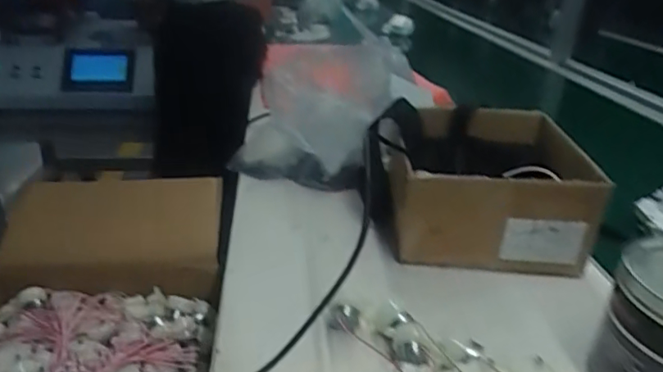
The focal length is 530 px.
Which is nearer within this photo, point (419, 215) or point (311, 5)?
point (419, 215)

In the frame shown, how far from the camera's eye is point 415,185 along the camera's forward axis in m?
0.504

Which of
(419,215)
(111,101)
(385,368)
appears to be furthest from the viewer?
(111,101)

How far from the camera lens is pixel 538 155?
0.697 metres

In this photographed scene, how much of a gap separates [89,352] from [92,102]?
107.8cm

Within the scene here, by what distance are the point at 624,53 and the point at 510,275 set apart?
49.51 inches

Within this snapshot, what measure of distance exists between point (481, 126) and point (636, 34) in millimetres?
1093

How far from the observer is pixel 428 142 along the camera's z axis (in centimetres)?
66.0

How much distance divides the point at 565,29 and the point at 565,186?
126.0 centimetres

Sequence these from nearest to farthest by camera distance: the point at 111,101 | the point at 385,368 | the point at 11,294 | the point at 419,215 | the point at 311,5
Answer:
1. the point at 385,368
2. the point at 419,215
3. the point at 11,294
4. the point at 111,101
5. the point at 311,5

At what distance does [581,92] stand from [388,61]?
0.886 metres

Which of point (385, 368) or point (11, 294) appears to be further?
point (11, 294)

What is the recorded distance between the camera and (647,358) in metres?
0.374

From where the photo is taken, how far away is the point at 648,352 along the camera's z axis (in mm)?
373

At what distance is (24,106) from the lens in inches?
55.06

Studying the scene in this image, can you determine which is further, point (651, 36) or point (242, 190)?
point (651, 36)

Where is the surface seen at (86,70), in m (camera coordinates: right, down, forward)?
(-0.708, -0.335, 1.505)

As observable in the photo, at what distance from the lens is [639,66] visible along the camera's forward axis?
1.544m

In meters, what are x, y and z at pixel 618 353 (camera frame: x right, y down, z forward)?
(0.205, 0.120, 0.393)

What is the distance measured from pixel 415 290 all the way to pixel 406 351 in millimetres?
143

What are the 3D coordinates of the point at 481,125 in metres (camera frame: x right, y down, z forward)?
(0.182, -0.073, 0.663)

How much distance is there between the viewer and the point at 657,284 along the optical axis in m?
0.455

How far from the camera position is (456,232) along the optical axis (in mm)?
526
